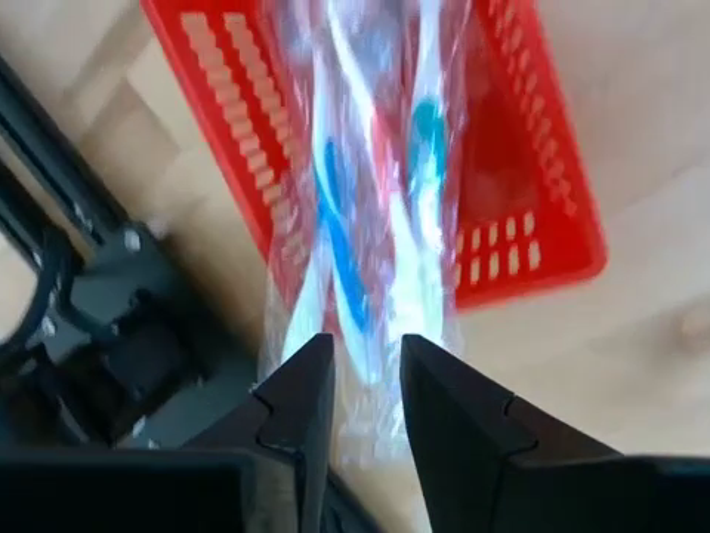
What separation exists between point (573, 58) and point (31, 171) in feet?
0.890

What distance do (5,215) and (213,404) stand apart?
0.170m

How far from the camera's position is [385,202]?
163mm

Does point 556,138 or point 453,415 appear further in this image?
point 556,138

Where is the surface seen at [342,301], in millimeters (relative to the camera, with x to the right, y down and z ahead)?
(-5, 12, 170)

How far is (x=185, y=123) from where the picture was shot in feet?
0.782

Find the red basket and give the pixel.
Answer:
(537, 165)

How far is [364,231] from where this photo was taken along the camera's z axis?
16.8 centimetres

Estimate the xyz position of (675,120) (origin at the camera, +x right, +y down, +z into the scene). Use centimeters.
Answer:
(11.5, -5.3, 18.1)

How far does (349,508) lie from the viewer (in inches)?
11.57

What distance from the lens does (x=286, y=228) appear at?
181 millimetres

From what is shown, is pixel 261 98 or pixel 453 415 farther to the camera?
pixel 261 98

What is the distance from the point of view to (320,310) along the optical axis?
0.178 meters

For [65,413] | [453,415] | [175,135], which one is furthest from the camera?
[175,135]

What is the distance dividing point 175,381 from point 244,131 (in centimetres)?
14.0

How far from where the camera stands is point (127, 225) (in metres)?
0.245

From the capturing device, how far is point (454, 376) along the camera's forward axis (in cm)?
8.3

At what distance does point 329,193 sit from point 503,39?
7.6 centimetres
